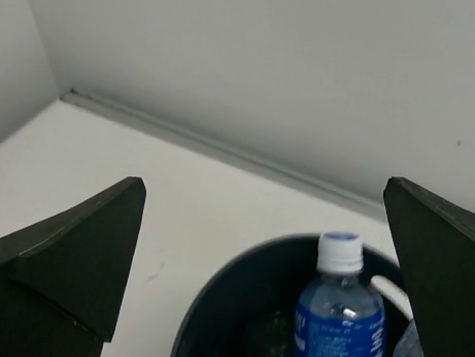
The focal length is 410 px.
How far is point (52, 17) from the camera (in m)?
0.742
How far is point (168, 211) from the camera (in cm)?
59.8
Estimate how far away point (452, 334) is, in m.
0.096
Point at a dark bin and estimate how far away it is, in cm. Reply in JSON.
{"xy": [265, 280], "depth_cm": 34.0}
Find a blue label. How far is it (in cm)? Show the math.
Pixel: (329, 344)
Opposite edges: (295, 337), (383, 337)
Size in the image = 383 - 295 = 88 px
Real size ≈ 6.1 cm
Depth = focal length × real size / size in the image = 410 × 6.1 / 88 = 28.4 cm
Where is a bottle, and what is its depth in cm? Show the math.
Pixel: (340, 313)
Opposite edges: (299, 301), (381, 301)
Size in the image = 381 - 299 = 82 px
Real size ≈ 5.8 cm
Depth = focal length × real size / size in the image = 410 × 5.8 / 82 = 29.0 cm
